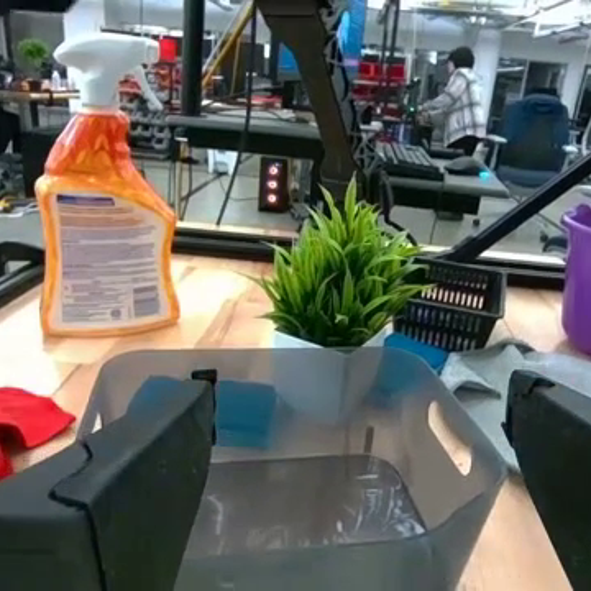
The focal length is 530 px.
> Suppose the robot wants the orange spray bottle located at (109, 220) to leave its view as fast as possible. Should it rotate the camera right or left?
right
> Does the orange spray bottle located at (109, 220) fall inside the left half of the frame?
yes
